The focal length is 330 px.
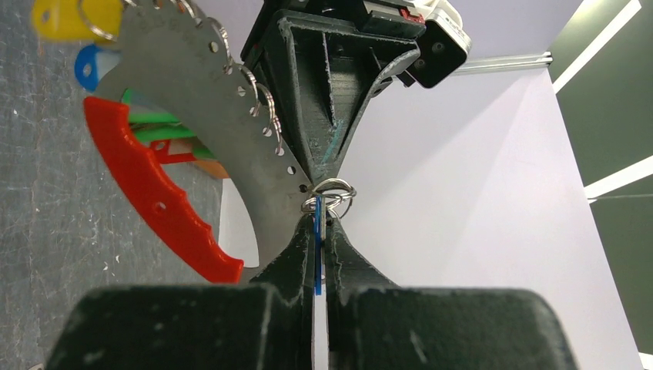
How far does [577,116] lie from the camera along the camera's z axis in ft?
8.037

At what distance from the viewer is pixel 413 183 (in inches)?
34.52

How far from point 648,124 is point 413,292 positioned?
2.736 meters

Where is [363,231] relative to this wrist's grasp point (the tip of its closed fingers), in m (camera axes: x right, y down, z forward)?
(0.100, 0.098, 0.697)

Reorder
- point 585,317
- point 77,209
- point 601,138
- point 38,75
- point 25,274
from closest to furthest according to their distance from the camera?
point 25,274 < point 38,75 < point 77,209 < point 585,317 < point 601,138

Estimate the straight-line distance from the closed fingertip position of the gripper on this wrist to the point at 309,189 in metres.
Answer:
0.017

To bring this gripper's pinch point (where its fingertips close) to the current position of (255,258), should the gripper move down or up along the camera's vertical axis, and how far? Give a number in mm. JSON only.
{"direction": "down", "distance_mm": 167}

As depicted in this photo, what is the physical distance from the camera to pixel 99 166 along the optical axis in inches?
18.11

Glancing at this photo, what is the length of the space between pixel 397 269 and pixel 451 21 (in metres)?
0.663

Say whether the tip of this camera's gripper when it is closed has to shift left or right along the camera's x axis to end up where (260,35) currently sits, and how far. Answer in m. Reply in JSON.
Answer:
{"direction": "left", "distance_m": 0.032}

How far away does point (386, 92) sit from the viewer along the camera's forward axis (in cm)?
97.5

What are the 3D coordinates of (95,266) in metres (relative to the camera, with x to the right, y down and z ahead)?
(-0.306, 0.107, 0.439)

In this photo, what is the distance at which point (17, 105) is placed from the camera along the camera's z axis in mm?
352

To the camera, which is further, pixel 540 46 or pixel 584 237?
pixel 540 46

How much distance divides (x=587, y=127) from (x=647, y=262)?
37.88 inches

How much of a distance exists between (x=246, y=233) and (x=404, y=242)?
1.327 feet

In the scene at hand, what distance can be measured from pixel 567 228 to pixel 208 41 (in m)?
0.929

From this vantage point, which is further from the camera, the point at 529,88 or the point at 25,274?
the point at 529,88

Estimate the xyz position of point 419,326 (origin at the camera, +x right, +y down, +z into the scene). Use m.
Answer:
(0.009, 0.013, 0.032)

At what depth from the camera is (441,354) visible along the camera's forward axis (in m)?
0.030

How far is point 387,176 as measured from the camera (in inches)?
35.03

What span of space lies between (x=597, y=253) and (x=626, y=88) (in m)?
1.983

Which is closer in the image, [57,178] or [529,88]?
[57,178]

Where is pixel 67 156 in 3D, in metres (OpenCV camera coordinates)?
(-0.319, -0.037, 0.408)

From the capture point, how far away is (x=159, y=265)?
0.581m

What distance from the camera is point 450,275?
789 millimetres

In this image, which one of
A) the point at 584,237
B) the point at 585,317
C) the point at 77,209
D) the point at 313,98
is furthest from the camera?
the point at 584,237
